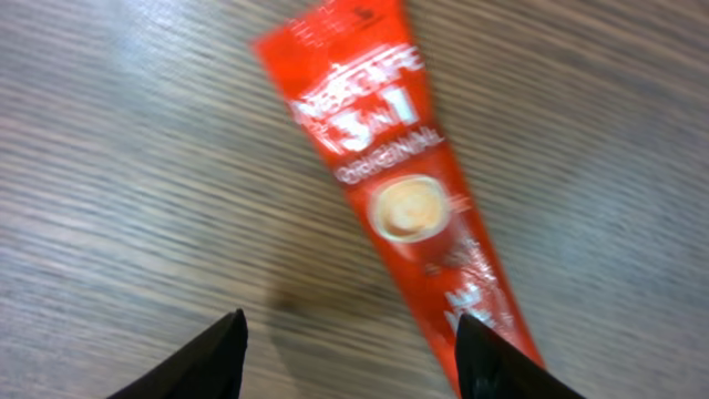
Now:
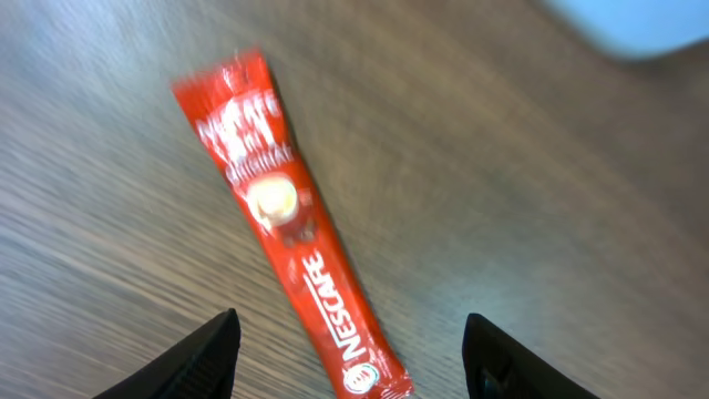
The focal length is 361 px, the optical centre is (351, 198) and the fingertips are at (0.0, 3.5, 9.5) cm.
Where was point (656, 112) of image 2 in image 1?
out of view
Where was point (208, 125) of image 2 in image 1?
[310, 101]
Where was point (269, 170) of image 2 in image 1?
[403, 160]
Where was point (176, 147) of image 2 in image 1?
[281, 139]
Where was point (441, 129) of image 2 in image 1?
out of view
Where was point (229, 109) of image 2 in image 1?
[341, 69]
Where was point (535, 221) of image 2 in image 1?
out of view
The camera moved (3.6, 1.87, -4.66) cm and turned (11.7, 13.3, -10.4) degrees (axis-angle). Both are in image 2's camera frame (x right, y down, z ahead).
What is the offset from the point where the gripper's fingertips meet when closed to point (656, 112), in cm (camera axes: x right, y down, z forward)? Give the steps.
Match in image 1: out of view, so can't triangulate
Estimated depth ≈ 17.8 cm
Right of the camera ≈ 15.3 cm
Down from the camera ≈ -4.3 cm
Offset = (right, down, depth) − fingertips = (15.3, -4.3, 17.8) − (0.0, 3.5, 9.5) = (15.3, -7.8, 8.3) cm
Is that point where the fingertips would close? no
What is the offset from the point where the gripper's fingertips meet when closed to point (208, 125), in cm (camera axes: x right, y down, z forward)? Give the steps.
Match in image 1: (310, 101)
Lens distortion: small
With the camera's turn undone = (310, 101) rotated by (-11.7, -13.3, 10.4) degrees = (237, 161)
Parallax in y = 161 − 125 = 36 px
Pixels from centre = 161 − 198 = -37 px
Depth = (focal length × move down − pixels from centre × move ahead) / parallax = (361 × 1.87 − (-37) × (-4.66)) / 36 = (675.07 − 172.42) / 36 = 502.65 / 36 = 14.0 cm
Right of the camera = (x − centre x) × depth / focal length = (208 − 351) × 14.0 / 361 = -5.5 cm
Down from the camera = (y − centre y) × depth / focal length = (125 − 198) × 14.0 / 361 = -2.8 cm
Offset = (right, down, depth) − fingertips = (-5.5, -2.8, 14.0) − (0.0, 3.5, 9.5) = (-5.5, -6.3, 4.5) cm
Is that point where the fingertips would close? no
